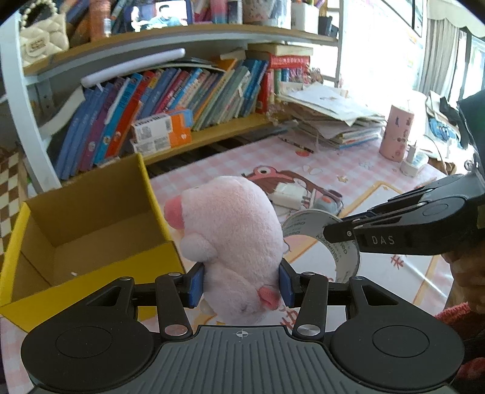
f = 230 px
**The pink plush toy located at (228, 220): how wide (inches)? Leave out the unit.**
2.0

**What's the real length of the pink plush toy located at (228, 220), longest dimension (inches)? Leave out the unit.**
3.4

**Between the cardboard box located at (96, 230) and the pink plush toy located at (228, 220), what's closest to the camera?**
pink plush toy

